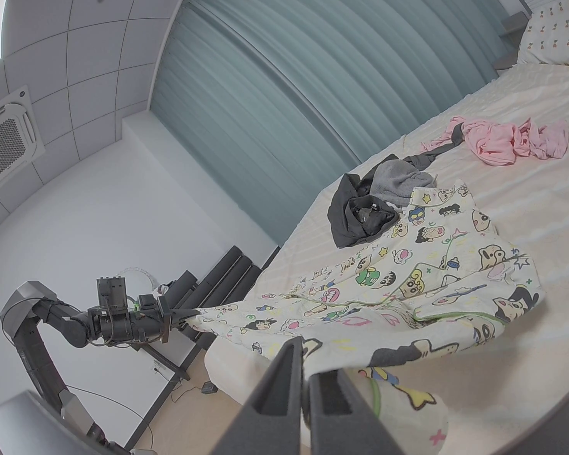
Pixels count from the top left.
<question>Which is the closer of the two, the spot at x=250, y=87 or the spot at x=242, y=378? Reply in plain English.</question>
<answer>Of the spot at x=250, y=87 and the spot at x=242, y=378, the lower depth value goes to the spot at x=242, y=378.</answer>
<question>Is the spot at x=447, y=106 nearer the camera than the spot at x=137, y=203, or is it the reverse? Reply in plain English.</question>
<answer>For the spot at x=447, y=106 versus the spot at x=137, y=203, closer to the camera is the spot at x=447, y=106.</answer>
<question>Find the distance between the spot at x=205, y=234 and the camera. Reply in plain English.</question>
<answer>The spot at x=205, y=234 lies at roughly 2.49m from the camera.</answer>
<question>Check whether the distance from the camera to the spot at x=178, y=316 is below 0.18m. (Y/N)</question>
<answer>N</answer>
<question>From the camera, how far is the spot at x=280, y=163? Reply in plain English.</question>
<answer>The depth of the spot at x=280, y=163 is 2.06m.</answer>
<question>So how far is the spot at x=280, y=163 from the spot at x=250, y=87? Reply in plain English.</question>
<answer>The Euclidean distance from the spot at x=280, y=163 to the spot at x=250, y=87 measures 0.81m.</answer>
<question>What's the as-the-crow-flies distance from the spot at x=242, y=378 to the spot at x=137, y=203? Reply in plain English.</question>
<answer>The spot at x=242, y=378 and the spot at x=137, y=203 sit about 2.54m from each other.</answer>
